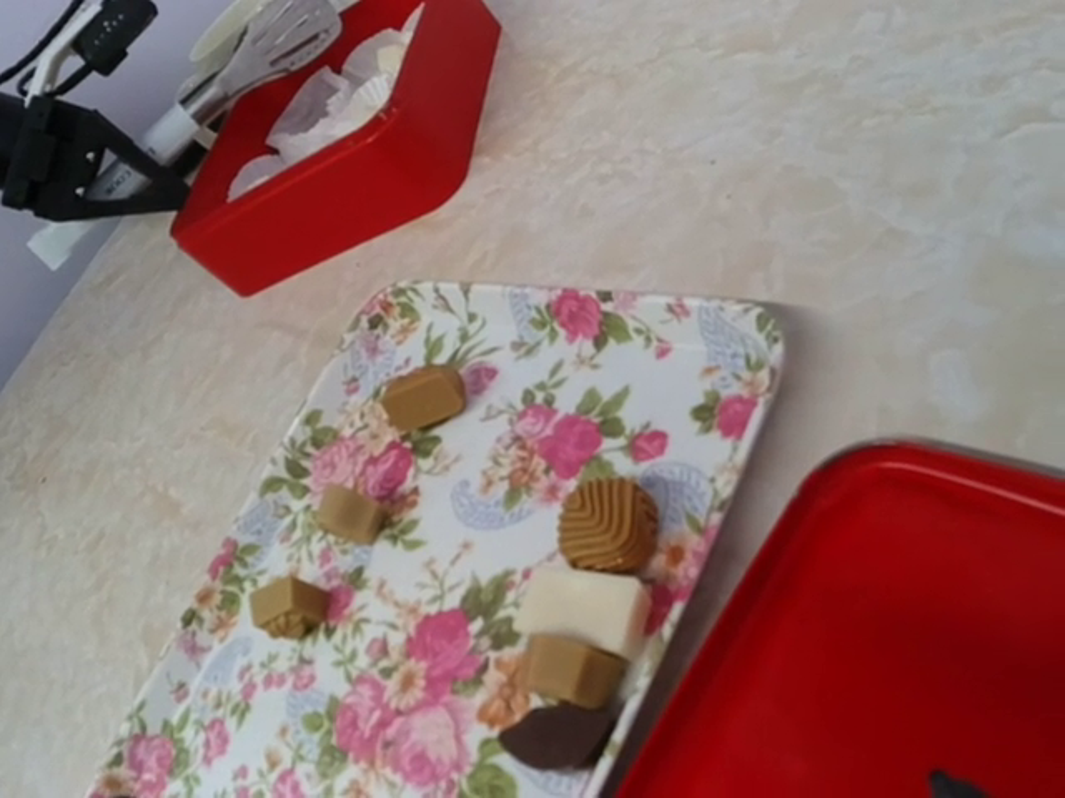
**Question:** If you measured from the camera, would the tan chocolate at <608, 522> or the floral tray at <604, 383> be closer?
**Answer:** the tan chocolate

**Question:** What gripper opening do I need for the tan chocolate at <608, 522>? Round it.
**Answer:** 3 cm

